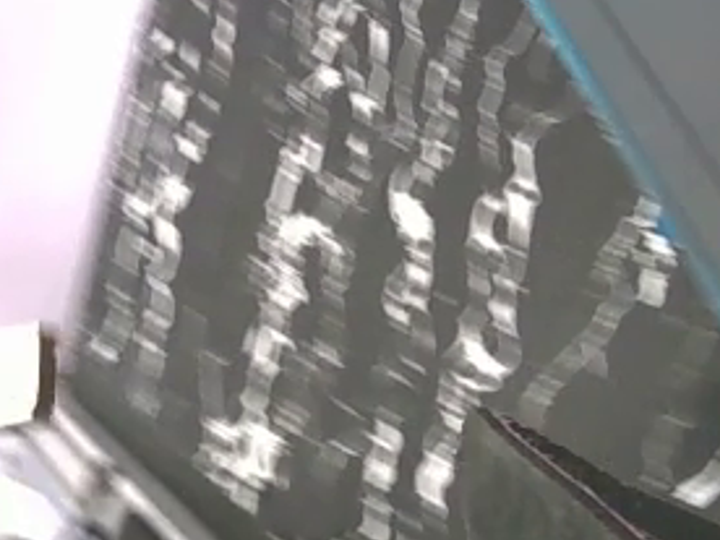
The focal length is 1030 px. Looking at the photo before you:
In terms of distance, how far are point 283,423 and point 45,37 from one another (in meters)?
0.37

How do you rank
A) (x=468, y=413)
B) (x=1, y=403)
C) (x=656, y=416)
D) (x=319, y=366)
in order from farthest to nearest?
1. (x=319, y=366)
2. (x=468, y=413)
3. (x=656, y=416)
4. (x=1, y=403)

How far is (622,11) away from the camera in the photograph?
1.118ft

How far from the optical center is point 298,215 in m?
0.53

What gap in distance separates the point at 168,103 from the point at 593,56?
0.37m

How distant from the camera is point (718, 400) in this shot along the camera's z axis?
1.135ft

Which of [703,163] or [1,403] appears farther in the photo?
[703,163]

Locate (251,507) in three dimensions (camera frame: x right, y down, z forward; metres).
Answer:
(-0.058, 0.125, 0.535)

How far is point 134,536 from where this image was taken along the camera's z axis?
0.62 metres

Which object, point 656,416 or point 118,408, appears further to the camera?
point 118,408

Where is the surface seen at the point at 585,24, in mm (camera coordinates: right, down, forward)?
(72, -80, 352)

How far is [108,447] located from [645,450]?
0.41 m

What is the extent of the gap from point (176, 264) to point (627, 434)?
0.33m

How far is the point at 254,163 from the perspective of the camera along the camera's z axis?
1.878 ft

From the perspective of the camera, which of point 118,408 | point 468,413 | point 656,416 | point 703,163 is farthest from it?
point 118,408

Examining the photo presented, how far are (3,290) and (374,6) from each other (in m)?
0.40

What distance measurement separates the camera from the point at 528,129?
1.387 ft

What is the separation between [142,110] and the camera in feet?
2.25

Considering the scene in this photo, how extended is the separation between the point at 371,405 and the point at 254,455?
3.83 inches

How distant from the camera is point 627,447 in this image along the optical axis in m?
0.37

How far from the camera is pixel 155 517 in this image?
1.975 feet

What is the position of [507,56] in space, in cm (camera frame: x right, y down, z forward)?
(5.9, -8.8, 43.5)

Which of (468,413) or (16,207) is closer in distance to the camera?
(468,413)
